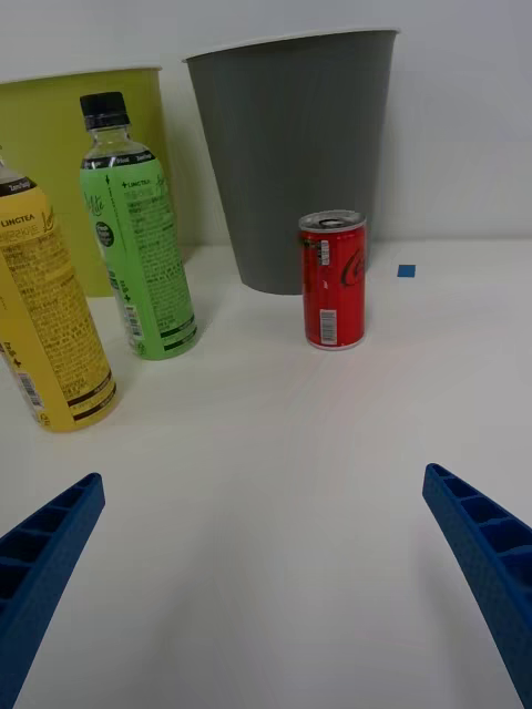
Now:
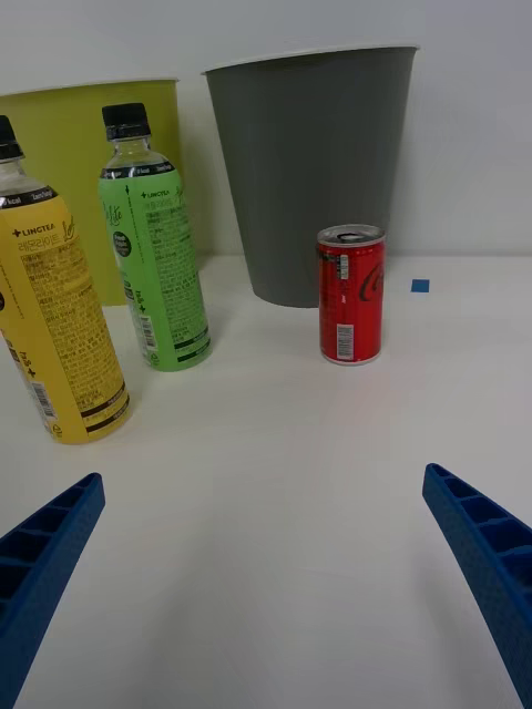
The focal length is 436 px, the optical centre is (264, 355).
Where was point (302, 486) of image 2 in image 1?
[284, 468]
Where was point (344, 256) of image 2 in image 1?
[324, 241]
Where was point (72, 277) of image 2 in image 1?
[53, 267]
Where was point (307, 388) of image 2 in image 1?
[292, 373]
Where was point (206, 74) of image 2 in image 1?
[187, 62]
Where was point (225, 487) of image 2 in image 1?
[209, 471]
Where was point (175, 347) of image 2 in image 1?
[161, 335]
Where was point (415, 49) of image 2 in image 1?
[395, 32]
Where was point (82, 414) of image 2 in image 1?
[69, 403]
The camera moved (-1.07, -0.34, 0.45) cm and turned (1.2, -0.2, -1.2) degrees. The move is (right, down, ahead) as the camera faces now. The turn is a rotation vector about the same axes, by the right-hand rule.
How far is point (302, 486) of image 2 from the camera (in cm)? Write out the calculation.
In image 1: (284, 468)
Lens distortion: small
With the camera's turn undone = (284, 468) rotated by (-1.2, 0.2, 1.2) degrees = (283, 478)
Shift in x = 283 − 302 = -19 px
Pixels from centre = 283 − 264 = 19 px
Depth = (focal length × move right − pixels from centre × move ahead) ÷ shift = (436 × (-1.07) − 19 × 0.45) ÷ (-19) = (-466.52 − 8.55) ÷ (-19) = -475.07 ÷ (-19) = 25.0 cm
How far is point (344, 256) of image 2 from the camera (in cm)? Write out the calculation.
In image 1: (324, 241)
Lens distortion: small
With the camera's turn undone = (324, 241) rotated by (-1.2, 0.2, 1.2) degrees = (328, 252)
Shift in x = 328 − 344 = -16 px
Pixels from centre = 328 − 264 = 64 px
Depth = (focal length × move right − pixels from centre × move ahead) ÷ shift = (436 × (-1.07) − 64 × 0.45) ÷ (-16) = (-466.52 − 28.8) ÷ (-16) = -495.32 ÷ (-16) = 31.0 cm
